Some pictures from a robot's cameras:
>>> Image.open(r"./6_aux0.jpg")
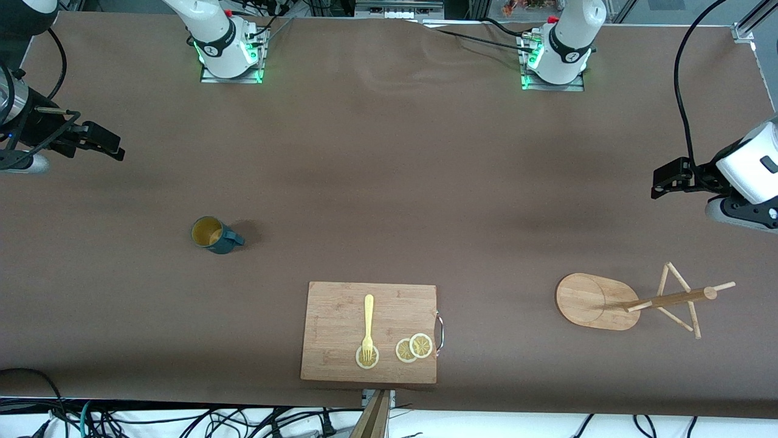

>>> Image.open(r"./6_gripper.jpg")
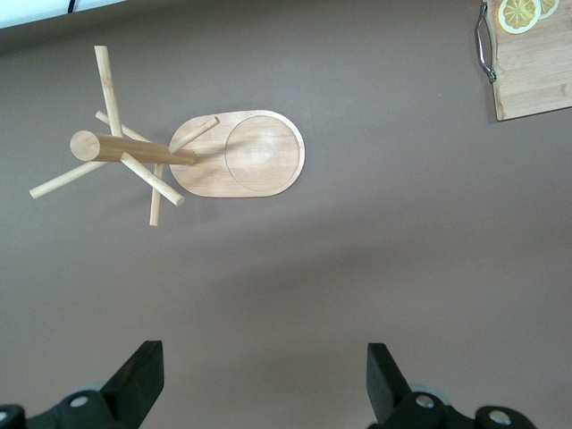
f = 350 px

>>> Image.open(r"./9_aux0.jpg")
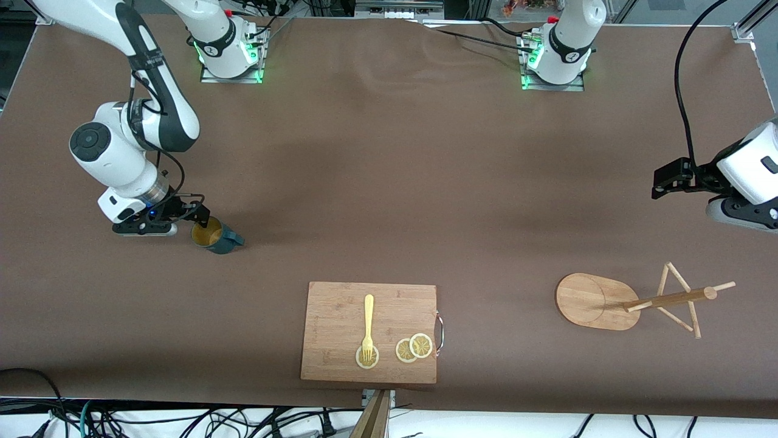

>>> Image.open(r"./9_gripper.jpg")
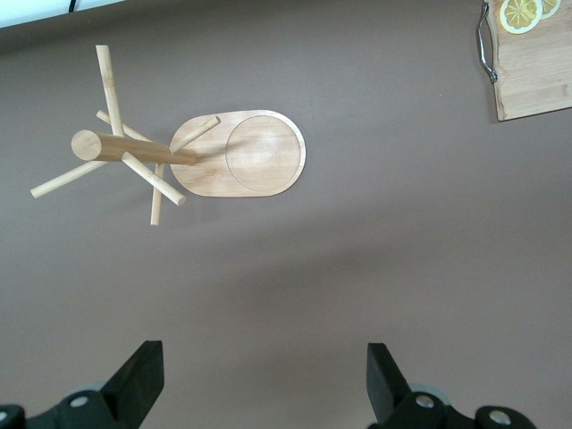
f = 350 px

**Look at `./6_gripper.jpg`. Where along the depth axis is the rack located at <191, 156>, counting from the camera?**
0.538m

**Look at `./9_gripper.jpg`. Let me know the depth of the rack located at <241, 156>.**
0.558m

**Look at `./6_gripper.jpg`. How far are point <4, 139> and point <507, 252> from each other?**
0.858m

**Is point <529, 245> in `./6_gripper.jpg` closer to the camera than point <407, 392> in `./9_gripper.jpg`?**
No

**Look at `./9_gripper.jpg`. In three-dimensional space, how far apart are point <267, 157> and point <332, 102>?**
0.135m

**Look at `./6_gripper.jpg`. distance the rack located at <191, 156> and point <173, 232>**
0.135m

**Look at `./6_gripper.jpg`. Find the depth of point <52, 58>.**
0.546m

